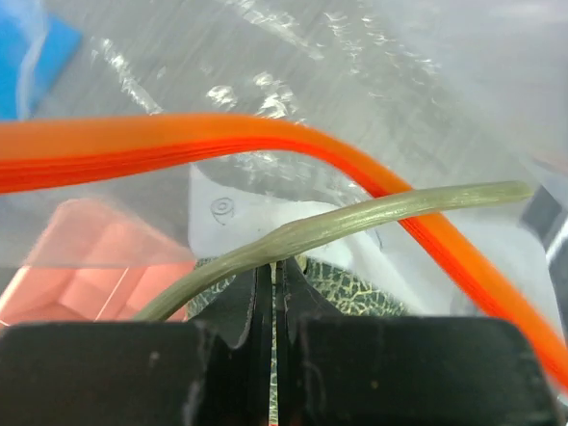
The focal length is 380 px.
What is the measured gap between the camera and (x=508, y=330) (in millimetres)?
35

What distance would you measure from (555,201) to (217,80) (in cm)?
37.7

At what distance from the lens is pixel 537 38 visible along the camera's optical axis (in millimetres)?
407

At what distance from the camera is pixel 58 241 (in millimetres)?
296

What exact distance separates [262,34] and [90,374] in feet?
1.32

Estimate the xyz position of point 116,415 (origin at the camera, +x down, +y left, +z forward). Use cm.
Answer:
(1.6, 1.3, 2.9)

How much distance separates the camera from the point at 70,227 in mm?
300

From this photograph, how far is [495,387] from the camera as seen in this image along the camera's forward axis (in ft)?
0.10

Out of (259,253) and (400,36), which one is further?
(400,36)

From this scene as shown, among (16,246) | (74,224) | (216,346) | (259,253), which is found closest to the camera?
(216,346)

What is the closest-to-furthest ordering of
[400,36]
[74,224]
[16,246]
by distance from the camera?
[74,224] → [16,246] → [400,36]

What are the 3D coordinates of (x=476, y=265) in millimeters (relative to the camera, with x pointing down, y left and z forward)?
(17, -63, 124)

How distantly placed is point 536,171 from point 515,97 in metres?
0.08

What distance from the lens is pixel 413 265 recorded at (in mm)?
390

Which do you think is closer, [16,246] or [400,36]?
[16,246]

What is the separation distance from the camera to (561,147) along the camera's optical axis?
1.321 ft

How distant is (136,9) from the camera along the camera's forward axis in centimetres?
37.5

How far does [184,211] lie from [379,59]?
0.834ft

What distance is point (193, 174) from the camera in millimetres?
375

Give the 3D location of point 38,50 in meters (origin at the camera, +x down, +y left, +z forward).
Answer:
(-0.158, 0.238, 0.360)

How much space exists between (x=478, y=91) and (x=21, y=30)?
1.523 feet

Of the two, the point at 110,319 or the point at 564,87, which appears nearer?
the point at 110,319

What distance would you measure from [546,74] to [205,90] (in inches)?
14.35
